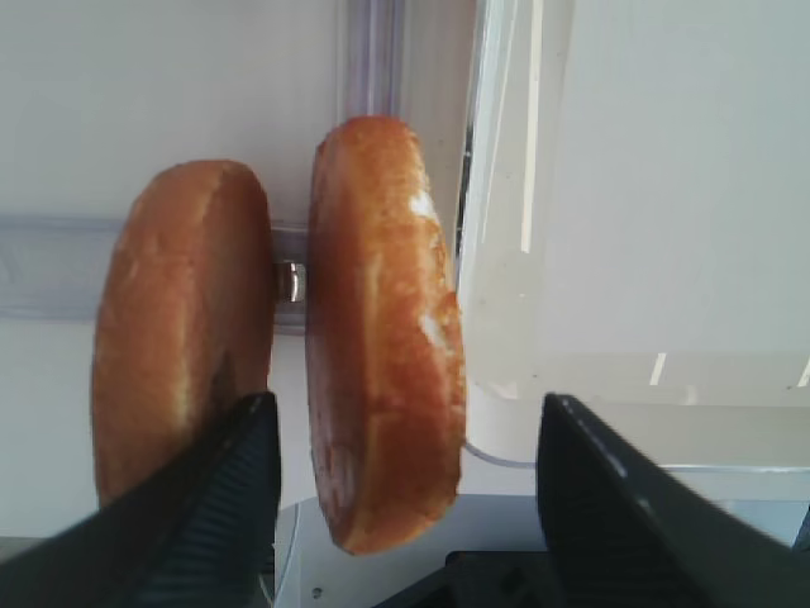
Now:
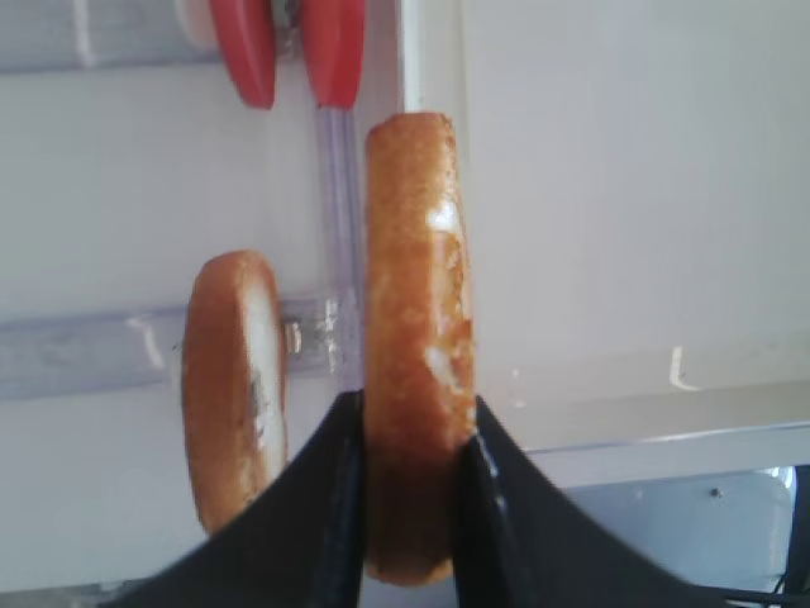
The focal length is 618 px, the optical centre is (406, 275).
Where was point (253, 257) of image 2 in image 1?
[232, 171]
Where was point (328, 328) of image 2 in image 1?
hidden
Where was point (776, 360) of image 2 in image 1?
out of view
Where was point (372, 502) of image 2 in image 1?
on the gripper
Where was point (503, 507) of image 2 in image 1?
on the gripper
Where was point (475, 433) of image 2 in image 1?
on the gripper
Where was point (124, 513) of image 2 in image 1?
[54, 468]
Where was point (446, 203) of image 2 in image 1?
moved
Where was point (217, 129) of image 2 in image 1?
out of view
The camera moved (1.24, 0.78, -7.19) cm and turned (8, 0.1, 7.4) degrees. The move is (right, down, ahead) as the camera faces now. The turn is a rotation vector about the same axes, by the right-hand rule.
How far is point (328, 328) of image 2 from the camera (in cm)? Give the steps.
In image 1: hidden, so can't triangulate
Estimated depth ≈ 27.1 cm
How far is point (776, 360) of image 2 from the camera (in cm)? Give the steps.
In image 1: out of view, so can't triangulate
Estimated depth ≈ 29.4 cm
